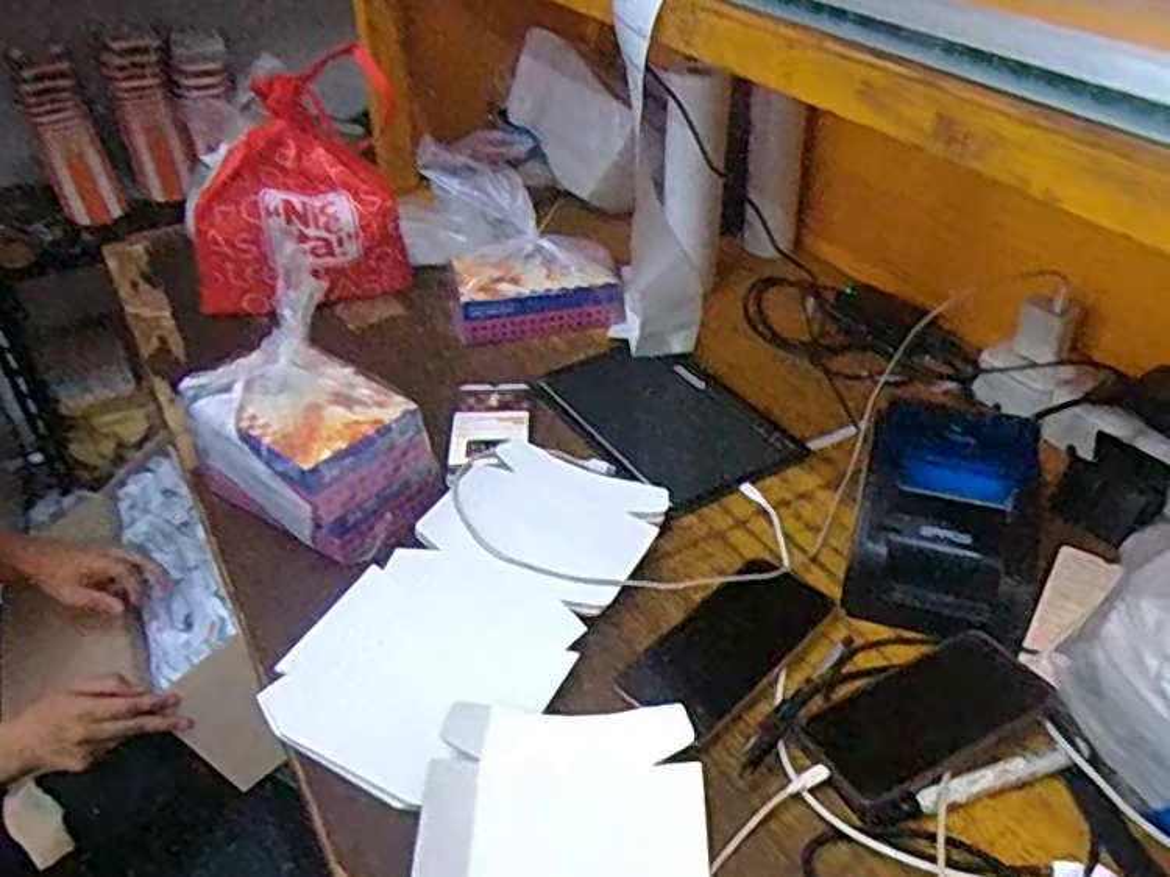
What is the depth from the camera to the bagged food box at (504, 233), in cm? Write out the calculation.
Edges: (417, 148), (617, 322)
True span across the view ≈ 30.2 cm
Span in the image = sqrt((617 - 417)^2 + (322 - 148)^2) = 265 px
Focal length ≈ 920 px
Depth = focal length * true span / span in the image = 920 * 30.2 / 265 = 104.8 cm
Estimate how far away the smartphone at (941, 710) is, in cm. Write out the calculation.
Edges: (833, 785), (1032, 670)
True span across the view ≈ 15.2 cm
Span in the image = sqrt((1032 - 833)^2 + (785 - 670)^2) = 230 px
Depth = focal length * true span / span in the image = 920 * 15.2 / 230 = 60.8 cm
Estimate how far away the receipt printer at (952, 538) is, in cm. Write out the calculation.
Edges: (976, 408), (930, 637)
True span across the view ≈ 17.9 cm
Span in the image = sqrt((976 - 930)^2 + (637 - 408)^2) = 234 px
Depth = focal length * true span / span in the image = 920 * 17.9 / 234 = 70.4 cm
